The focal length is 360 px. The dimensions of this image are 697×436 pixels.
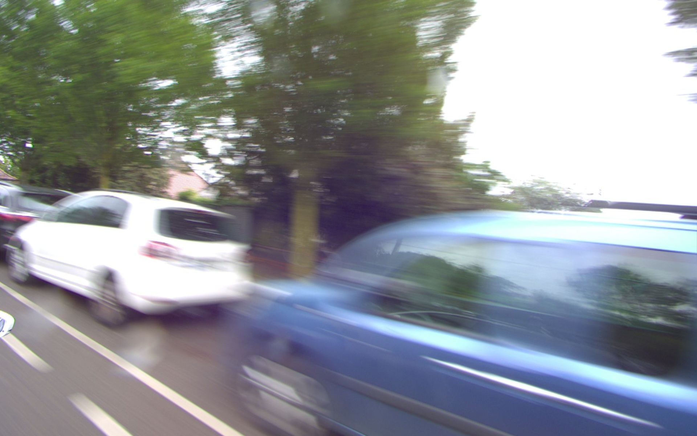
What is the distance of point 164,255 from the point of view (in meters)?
4.22

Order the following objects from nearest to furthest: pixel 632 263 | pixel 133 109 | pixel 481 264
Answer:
pixel 632 263 < pixel 481 264 < pixel 133 109

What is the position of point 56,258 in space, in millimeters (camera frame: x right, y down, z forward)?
(-4032, 404, 4925)

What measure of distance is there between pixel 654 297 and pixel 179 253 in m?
4.36

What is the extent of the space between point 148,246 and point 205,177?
28.5 ft

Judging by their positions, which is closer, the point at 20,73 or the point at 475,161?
the point at 475,161

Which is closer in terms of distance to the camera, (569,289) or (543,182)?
(569,289)

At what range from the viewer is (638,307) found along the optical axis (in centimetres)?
158

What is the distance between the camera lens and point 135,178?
55.2 ft

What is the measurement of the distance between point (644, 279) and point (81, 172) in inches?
945

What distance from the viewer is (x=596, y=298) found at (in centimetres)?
172

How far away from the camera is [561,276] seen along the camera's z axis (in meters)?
1.81

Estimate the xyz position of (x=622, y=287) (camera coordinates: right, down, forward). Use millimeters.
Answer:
(1237, 260, 1626)

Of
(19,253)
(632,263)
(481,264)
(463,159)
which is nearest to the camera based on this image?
(632,263)

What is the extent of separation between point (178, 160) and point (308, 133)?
723cm

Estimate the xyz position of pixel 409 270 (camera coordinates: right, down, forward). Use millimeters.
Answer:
(611, 423, 3702)

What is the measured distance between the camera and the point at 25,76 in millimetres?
10130

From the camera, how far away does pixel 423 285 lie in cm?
365

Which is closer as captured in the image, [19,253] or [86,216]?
[86,216]

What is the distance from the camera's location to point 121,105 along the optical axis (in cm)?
921

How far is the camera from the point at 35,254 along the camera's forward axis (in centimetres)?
527

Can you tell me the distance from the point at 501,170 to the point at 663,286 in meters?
8.34

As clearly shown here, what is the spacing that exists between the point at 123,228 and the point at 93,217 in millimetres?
685
